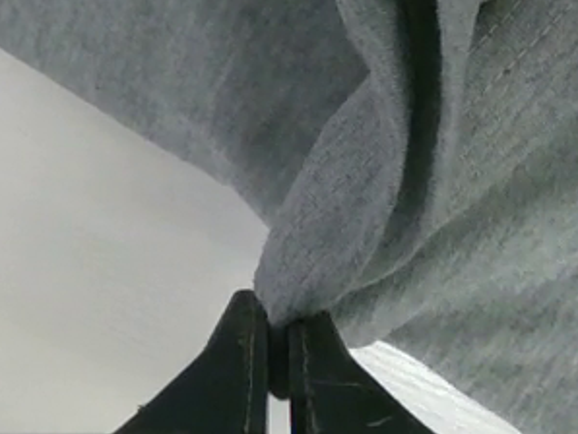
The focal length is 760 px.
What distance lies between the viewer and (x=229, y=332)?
11.6 cm

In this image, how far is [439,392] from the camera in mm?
213

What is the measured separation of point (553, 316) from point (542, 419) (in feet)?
0.10

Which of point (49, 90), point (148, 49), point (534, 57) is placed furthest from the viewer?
point (49, 90)

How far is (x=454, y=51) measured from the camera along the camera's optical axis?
138 mm

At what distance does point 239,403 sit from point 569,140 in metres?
0.11

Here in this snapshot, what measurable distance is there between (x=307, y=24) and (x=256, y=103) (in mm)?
22

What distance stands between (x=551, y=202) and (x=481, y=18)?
0.05 m

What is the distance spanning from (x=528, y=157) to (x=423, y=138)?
0.04m

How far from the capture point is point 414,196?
0.15 m

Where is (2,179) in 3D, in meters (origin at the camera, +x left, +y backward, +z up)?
(0.084, -0.220, 0.011)

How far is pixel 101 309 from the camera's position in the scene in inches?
9.11

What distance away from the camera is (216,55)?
6.93 inches

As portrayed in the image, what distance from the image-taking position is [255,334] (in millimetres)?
115

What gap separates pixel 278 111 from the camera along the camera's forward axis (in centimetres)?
17.6

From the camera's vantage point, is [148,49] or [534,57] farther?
[148,49]

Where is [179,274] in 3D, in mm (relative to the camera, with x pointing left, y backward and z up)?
(32, -221, -16)

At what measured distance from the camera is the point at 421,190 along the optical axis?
0.476ft

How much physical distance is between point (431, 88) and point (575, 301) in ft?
0.25

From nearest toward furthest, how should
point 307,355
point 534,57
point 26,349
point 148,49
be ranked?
point 307,355, point 534,57, point 148,49, point 26,349

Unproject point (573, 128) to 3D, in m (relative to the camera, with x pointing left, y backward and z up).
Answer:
(-0.061, -0.164, 0.019)

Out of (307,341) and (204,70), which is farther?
(204,70)

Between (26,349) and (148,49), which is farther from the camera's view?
(26,349)
